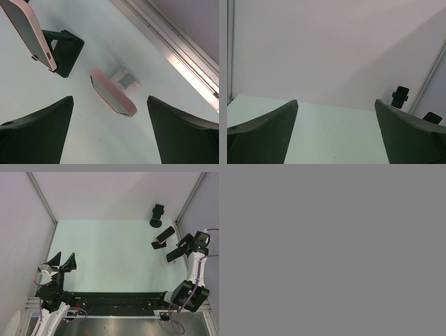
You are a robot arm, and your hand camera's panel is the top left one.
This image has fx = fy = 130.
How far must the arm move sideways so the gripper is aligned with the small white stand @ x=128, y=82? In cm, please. 4.4 cm to the right, roughly.
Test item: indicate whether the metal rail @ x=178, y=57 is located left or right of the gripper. I'd say right.
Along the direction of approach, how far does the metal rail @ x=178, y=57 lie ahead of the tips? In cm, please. 15.7 cm forward.
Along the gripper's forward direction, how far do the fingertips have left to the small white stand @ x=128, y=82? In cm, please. Something like 12.5 cm.
